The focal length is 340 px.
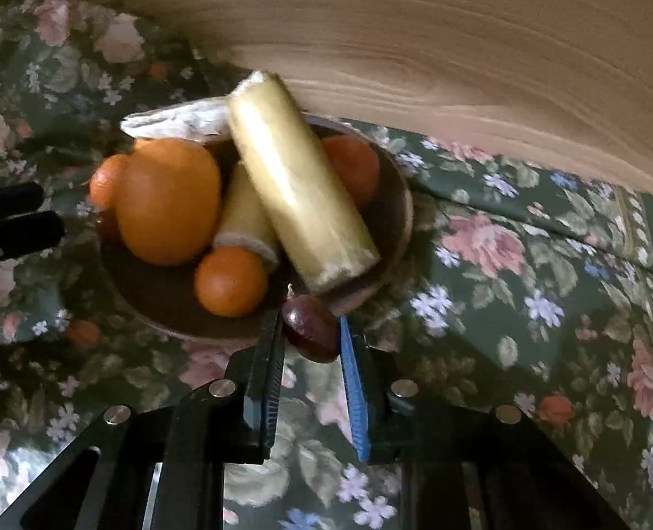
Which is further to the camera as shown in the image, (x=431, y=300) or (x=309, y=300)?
(x=431, y=300)

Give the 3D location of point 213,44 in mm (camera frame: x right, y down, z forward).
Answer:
(-103, -204, 258)

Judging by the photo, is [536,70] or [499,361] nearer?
[499,361]

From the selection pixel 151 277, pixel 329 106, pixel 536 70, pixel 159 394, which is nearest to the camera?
pixel 159 394

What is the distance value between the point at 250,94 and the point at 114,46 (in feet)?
0.57

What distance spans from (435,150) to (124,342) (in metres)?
0.26

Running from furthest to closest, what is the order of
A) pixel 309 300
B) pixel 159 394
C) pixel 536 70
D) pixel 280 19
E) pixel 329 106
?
pixel 329 106, pixel 280 19, pixel 536 70, pixel 159 394, pixel 309 300

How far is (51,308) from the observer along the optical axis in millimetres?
162

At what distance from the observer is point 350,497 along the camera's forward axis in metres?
0.12

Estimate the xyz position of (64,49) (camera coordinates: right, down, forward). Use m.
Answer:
(-0.210, -0.170, 0.173)

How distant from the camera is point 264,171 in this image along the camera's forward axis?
0.15 m

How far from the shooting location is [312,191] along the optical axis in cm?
14.4

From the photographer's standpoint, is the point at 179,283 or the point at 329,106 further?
the point at 329,106

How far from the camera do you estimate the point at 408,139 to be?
266mm

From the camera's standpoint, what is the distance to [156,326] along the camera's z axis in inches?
5.60

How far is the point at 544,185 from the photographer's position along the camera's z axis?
0.767 ft

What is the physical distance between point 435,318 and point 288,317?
93 millimetres

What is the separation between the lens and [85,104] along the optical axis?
208mm

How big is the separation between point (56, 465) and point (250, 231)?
12.8cm

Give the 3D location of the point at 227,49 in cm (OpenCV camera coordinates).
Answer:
(-8.9, -19.7, 26.0)

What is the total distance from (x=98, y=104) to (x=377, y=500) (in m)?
0.32

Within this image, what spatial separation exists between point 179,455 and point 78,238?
210 mm

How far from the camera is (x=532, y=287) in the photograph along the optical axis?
0.600ft
